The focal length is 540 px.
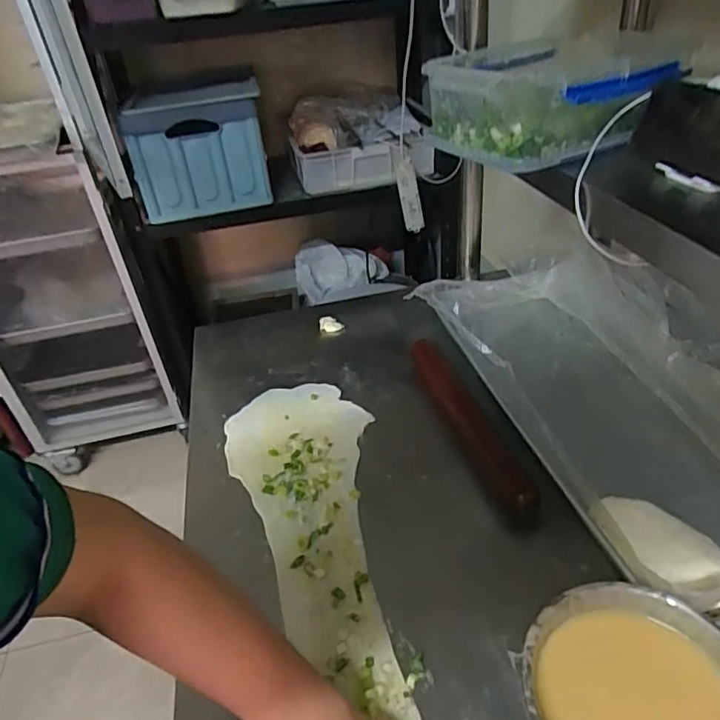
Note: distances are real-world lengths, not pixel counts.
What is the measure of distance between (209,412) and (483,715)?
20.63 inches

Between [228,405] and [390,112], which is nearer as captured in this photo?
[228,405]

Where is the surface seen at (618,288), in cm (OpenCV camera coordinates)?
(40.0, -11.0, 84.1)

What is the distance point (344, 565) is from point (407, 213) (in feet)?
3.960

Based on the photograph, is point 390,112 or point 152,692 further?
point 390,112

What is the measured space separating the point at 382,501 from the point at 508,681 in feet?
0.809

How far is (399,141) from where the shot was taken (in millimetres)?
1587

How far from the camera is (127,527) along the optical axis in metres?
0.357

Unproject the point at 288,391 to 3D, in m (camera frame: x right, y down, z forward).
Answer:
(-0.108, 0.047, 0.821)

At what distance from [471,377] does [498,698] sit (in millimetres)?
413

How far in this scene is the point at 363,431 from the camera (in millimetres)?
742

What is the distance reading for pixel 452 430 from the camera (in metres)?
0.724

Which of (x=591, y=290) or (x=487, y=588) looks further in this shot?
(x=591, y=290)

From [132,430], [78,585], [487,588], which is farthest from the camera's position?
[132,430]

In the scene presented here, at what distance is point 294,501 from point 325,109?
1556 millimetres

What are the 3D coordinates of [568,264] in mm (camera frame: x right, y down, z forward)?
(343, -158, 895)

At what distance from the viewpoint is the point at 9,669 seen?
4.473 feet

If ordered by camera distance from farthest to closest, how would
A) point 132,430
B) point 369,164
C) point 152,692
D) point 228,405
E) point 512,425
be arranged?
point 132,430 → point 369,164 → point 152,692 → point 228,405 → point 512,425

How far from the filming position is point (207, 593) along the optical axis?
364 mm

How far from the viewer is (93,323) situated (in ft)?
5.675

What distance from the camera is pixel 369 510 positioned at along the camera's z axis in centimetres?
66.0

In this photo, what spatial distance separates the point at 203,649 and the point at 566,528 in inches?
15.61

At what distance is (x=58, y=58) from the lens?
126.8 cm
